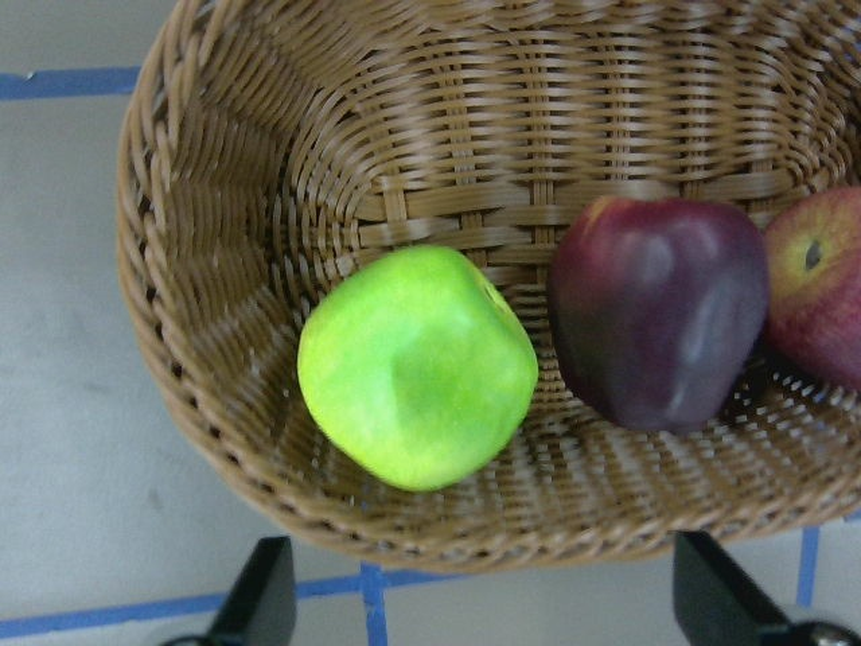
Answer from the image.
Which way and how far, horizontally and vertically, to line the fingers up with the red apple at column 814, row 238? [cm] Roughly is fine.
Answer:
13 to the right; 8 up
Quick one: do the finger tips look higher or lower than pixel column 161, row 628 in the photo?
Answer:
higher
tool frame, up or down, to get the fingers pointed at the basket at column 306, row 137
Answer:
up
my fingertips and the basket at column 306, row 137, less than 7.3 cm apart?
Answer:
no
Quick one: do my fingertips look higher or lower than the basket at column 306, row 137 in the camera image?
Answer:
lower
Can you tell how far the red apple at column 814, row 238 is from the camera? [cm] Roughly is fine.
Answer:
24
